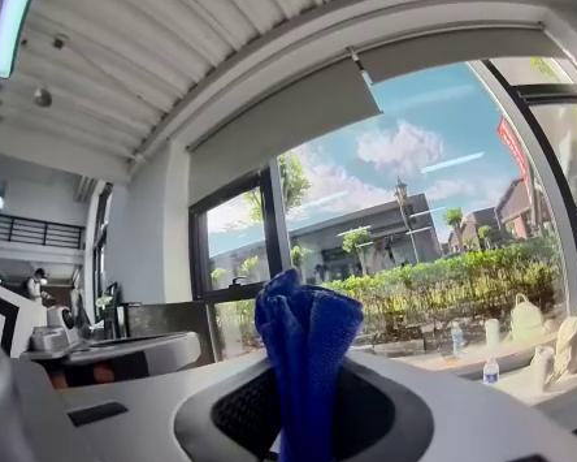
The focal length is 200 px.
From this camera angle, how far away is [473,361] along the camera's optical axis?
63.8 cm

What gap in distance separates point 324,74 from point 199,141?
1.34 meters

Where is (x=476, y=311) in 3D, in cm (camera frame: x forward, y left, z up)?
(77.2, -107.2, -44.3)

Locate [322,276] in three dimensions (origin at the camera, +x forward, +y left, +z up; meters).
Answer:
(1.191, -0.215, -0.286)

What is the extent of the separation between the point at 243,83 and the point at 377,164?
1236 millimetres

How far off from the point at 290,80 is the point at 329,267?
1.47m

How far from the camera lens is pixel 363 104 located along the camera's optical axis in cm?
105.2

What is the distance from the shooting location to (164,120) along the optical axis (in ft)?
5.95

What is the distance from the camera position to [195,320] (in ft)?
2.73

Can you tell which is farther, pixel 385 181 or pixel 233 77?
pixel 233 77

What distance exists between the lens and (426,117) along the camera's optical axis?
3.488ft

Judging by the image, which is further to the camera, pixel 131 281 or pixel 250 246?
pixel 131 281

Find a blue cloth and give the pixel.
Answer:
[306,344]

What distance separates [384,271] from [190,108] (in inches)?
82.97

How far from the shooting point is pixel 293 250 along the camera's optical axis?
1324mm

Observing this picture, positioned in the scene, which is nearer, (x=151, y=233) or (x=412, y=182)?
(x=412, y=182)

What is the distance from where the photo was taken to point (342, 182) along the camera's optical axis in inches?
49.61

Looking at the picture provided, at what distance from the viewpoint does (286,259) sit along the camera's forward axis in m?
1.23
